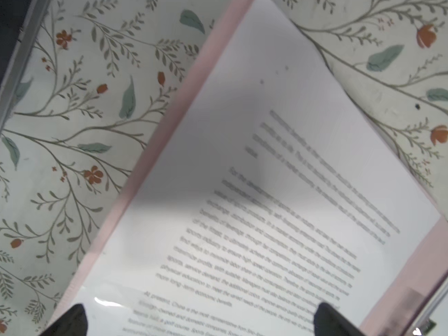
Sideways distance, fingertips to the pale pink folder? Answer in a sentence.
Answer: It comes to 20.7 centimeters to the right.
Looking down the gripper's axis, how far ahead of the tips is the pale pink folder? Tell me briefly.
Answer: Around 8.8 centimeters forward.
